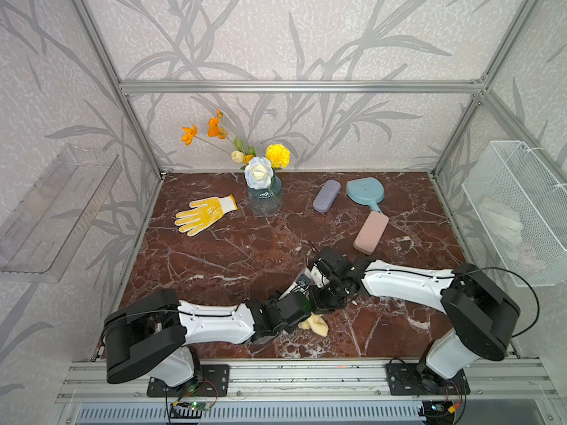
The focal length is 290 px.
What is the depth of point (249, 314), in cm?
59.8
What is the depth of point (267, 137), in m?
1.15
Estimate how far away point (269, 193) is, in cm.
101.0
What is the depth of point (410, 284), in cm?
53.5
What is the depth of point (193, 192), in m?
1.17
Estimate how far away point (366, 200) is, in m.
1.13
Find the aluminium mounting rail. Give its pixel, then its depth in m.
(251, 380), 0.765 m
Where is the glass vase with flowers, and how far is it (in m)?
(263, 182), 0.780 m
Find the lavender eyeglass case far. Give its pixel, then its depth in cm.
(328, 192), 112.3 cm
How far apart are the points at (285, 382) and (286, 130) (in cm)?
82.3
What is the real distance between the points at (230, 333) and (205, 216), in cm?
59.6
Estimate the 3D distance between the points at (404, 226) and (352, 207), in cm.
19.6
